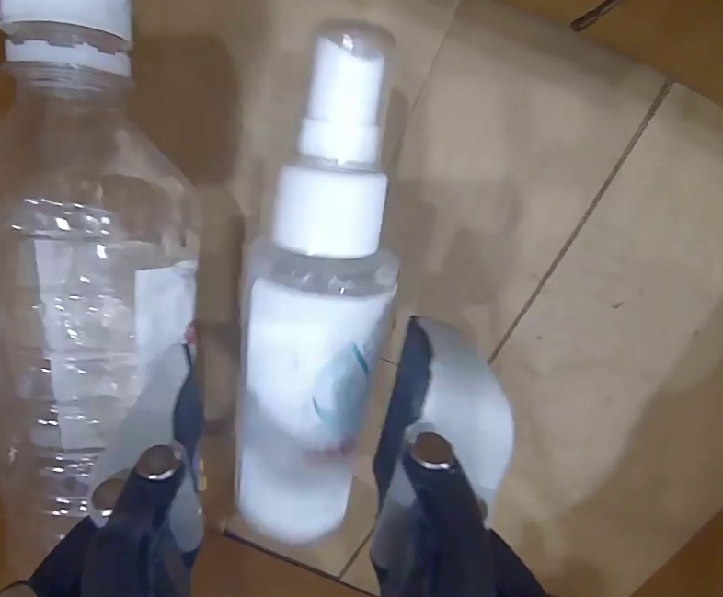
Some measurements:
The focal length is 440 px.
What is the depth value of the spray bottle seen at x=318, y=365? Roughly is fine. Reply in plain English. That's 10cm.
which of the spot at pixel x=396, y=22 and the spot at pixel x=20, y=248 does the camera see from farther away
Reply in plain English. The spot at pixel x=396, y=22 is further.
From the camera, how far is the spot at pixel x=302, y=337? Roughly is fine. Reply in plain English. That's 10cm.
Report the depth value at the spot at pixel x=417, y=441. Roughly is fine. Reply in plain English. The spot at pixel x=417, y=441 sits about 9cm away.
Tell me how far into the scene the spot at pixel x=419, y=424 sits, measured from the camera. Roughly is fine. Reply in plain English. About 9cm.
The spot at pixel x=12, y=593 — depth? Roughly is fine. Reply in plain English. Close to 6cm.
